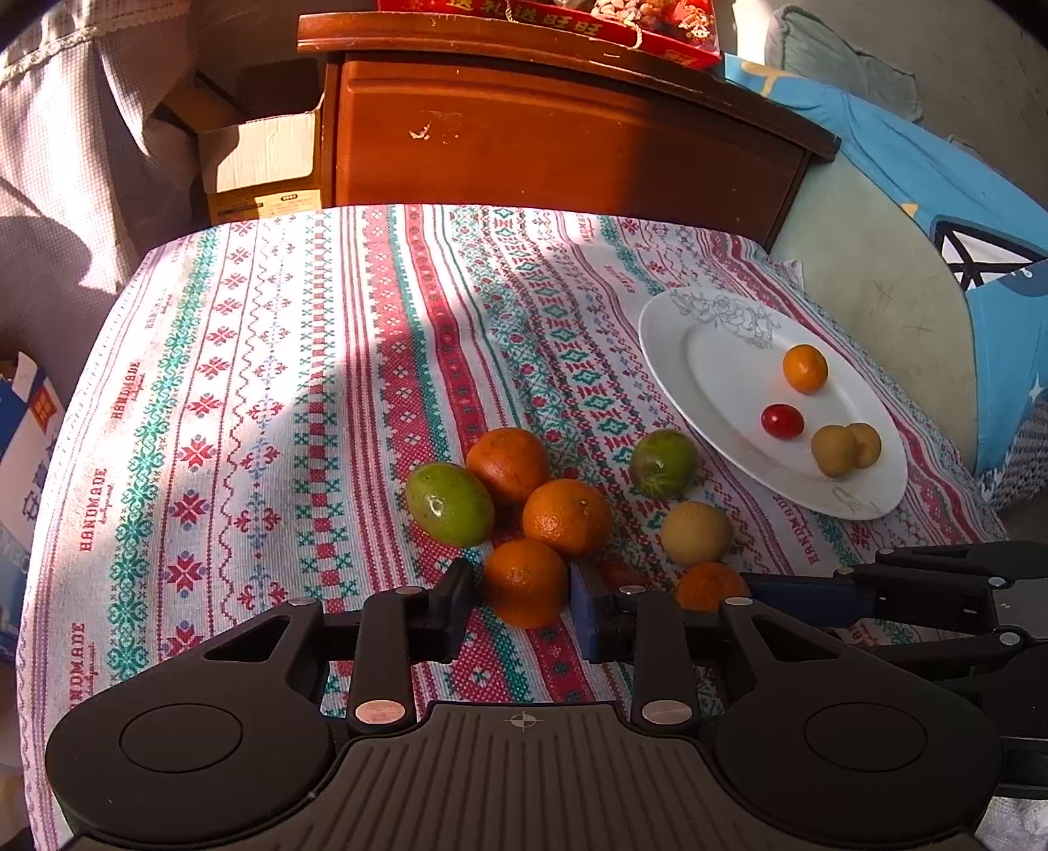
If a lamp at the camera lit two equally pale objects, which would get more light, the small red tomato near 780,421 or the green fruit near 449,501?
the green fruit
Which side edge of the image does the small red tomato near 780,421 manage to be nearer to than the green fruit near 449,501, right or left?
right
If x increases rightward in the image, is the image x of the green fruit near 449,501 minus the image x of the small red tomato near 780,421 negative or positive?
negative
